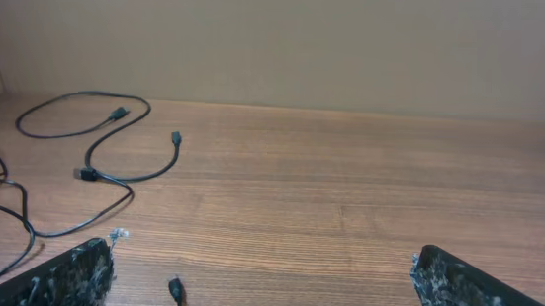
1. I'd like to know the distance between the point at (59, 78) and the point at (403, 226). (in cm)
Straight line: 65.3 cm.
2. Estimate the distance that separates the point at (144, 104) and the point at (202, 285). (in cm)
Close to 42.1 cm.
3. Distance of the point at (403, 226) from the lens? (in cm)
Maybe 36.0 cm.
